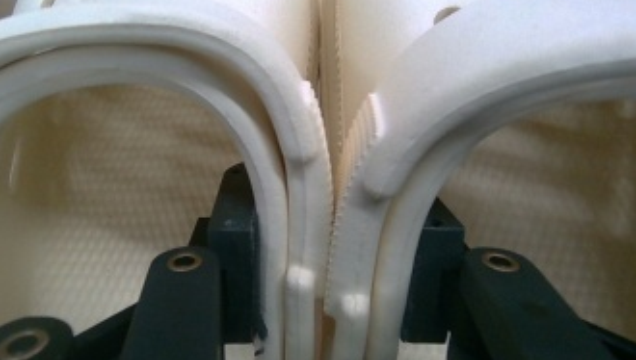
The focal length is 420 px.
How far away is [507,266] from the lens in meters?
0.075

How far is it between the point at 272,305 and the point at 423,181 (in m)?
0.037

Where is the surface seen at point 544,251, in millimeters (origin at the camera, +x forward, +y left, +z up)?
(175, -89, -28)

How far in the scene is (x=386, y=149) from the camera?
2.57 inches

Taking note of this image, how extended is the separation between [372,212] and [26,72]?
65mm

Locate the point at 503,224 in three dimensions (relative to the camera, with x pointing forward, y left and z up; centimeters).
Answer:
(17.7, -7.5, -1.8)

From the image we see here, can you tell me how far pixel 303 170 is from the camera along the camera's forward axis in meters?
0.075

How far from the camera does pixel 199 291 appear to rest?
63 mm

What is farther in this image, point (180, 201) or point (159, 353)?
point (180, 201)

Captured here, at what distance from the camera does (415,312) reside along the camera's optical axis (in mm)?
81

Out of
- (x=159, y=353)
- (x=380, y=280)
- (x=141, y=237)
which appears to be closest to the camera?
(x=159, y=353)

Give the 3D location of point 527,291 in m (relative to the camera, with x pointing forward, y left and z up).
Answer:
(0.067, -0.032, -0.017)

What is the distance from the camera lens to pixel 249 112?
74 millimetres

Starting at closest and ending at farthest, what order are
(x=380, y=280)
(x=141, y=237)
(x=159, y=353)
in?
(x=159, y=353)
(x=380, y=280)
(x=141, y=237)

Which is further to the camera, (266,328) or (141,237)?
(141,237)

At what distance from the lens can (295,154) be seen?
0.245 ft

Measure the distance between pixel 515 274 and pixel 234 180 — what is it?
0.056m

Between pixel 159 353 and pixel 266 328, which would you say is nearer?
pixel 159 353

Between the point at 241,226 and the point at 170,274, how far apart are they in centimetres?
1.5

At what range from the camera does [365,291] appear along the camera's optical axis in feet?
0.252

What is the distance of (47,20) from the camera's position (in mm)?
63

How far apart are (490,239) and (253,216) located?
0.420ft
